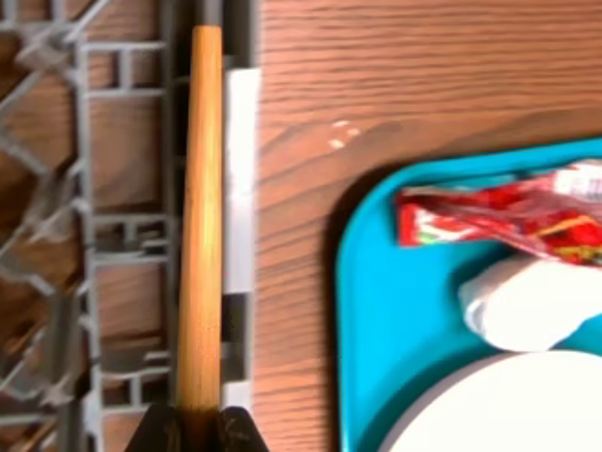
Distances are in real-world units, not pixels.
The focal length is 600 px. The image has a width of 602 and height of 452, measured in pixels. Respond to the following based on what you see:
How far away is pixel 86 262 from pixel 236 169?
110mm

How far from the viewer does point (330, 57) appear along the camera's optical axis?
281 mm

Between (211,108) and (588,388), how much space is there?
1.020ft

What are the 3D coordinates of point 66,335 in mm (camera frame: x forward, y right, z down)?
(211, -87, 41)

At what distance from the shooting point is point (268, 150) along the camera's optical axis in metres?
0.280

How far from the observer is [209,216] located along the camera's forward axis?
0.104m

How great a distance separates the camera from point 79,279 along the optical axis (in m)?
0.250

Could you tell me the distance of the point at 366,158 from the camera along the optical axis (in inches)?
11.73

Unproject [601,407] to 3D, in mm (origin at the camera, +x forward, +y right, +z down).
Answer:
(357, 162, 99)

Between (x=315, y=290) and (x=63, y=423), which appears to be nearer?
(x=63, y=423)

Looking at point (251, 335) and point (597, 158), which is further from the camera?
point (597, 158)

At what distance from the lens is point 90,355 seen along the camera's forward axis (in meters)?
0.254

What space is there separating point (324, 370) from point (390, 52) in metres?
0.162

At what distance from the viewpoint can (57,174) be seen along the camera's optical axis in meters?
0.244

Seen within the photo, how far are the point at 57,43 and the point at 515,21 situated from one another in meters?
0.217

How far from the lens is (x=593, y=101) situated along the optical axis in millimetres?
333

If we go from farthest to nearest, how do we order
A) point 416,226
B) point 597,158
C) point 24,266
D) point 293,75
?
point 597,158
point 416,226
point 293,75
point 24,266

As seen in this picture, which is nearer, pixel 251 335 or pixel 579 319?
pixel 251 335

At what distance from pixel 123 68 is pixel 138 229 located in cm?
6.9

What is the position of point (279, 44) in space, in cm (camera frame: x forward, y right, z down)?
(27.2, -1.1, -8.2)

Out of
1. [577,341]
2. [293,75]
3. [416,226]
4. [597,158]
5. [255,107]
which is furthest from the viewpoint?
[577,341]

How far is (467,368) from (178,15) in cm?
22.5

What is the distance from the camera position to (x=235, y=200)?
17.3cm
